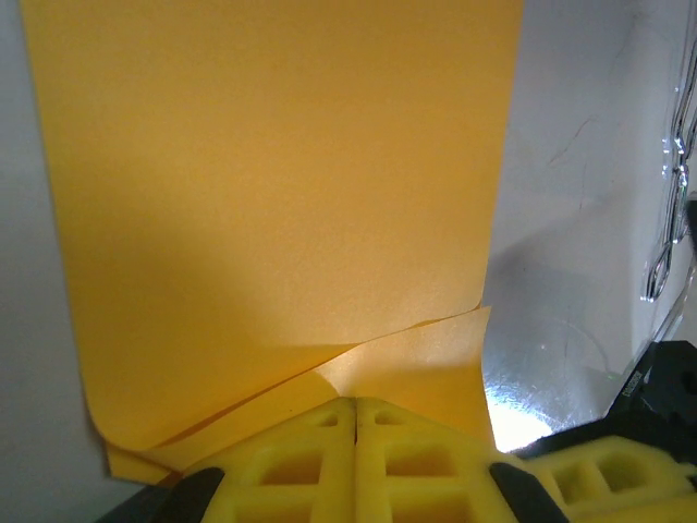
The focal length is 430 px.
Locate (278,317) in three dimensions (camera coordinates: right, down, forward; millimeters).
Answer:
(-12, 10, 74)

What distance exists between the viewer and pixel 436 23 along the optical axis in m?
0.09

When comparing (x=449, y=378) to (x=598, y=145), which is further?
(x=598, y=145)

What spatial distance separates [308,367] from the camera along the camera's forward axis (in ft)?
0.27

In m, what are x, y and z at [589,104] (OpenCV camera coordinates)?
(0.089, -0.058, 0.157)

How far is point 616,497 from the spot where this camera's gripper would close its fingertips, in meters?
0.06

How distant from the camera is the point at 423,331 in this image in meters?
0.11

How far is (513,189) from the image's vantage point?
0.13 meters

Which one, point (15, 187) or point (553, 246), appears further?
point (553, 246)

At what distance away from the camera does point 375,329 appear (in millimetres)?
94

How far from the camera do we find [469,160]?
10.6 centimetres

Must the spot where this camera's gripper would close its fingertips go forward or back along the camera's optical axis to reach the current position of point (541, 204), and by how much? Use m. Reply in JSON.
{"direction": "forward", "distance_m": 0.052}

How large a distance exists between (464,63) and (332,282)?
5.8cm

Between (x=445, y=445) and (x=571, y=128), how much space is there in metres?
0.13

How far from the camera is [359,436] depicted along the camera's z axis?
0.239 ft

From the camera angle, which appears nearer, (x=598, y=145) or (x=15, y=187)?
(x=15, y=187)

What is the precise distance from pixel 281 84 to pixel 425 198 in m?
0.04

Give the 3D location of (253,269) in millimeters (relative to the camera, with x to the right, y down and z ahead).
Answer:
(-15, 1, 68)

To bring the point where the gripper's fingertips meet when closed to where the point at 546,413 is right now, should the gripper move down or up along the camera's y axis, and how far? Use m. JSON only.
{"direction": "down", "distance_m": 0.041}

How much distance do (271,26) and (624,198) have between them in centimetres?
22.4

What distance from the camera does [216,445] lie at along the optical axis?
0.07m

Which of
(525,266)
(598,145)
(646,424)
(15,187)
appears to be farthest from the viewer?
(598,145)

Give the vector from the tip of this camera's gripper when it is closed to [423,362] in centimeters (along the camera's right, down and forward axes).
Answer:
(1.7, -0.9, 1.6)

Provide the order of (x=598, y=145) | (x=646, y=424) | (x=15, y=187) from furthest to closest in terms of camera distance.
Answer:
(x=598, y=145), (x=646, y=424), (x=15, y=187)

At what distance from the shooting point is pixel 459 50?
92 mm

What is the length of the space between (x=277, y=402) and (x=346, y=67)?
6.0 centimetres

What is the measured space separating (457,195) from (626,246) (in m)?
0.20
